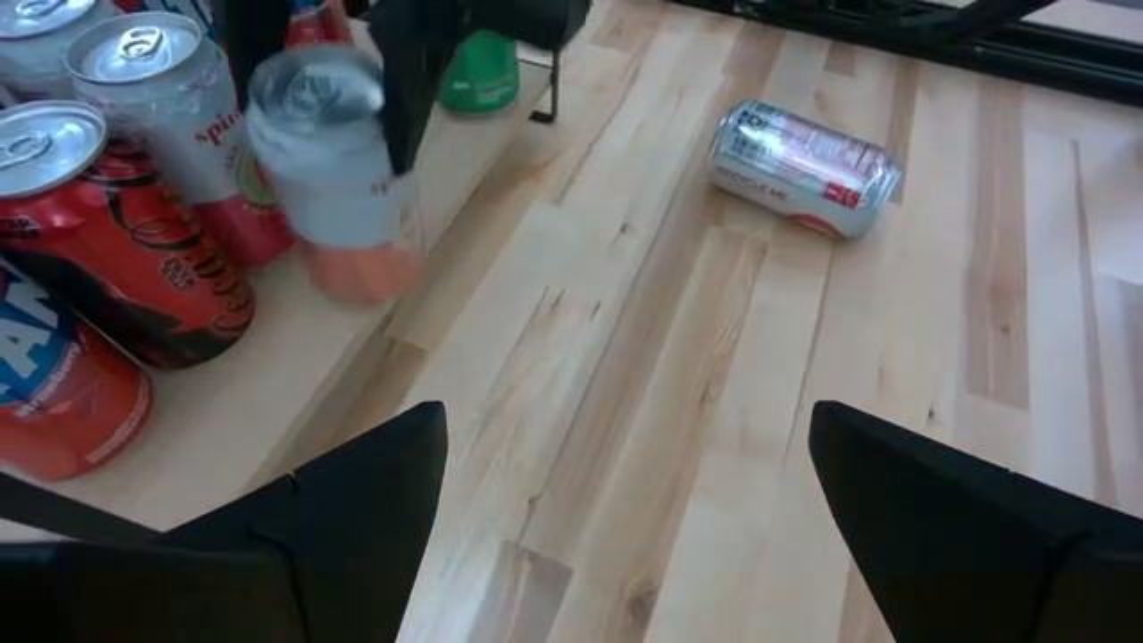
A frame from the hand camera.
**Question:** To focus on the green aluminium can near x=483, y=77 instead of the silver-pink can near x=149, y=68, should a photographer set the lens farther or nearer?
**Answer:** Farther

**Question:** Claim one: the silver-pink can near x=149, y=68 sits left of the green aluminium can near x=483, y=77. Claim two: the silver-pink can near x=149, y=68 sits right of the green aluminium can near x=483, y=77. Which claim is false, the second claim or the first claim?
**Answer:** The second claim

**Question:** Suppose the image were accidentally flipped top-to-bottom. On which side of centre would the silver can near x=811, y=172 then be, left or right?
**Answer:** Right

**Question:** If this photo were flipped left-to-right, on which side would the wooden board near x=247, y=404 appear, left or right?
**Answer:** Right

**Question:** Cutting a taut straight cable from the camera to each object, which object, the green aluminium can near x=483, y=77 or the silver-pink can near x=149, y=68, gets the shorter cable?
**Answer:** The silver-pink can

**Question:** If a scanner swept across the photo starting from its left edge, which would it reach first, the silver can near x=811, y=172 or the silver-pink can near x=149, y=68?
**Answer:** The silver-pink can

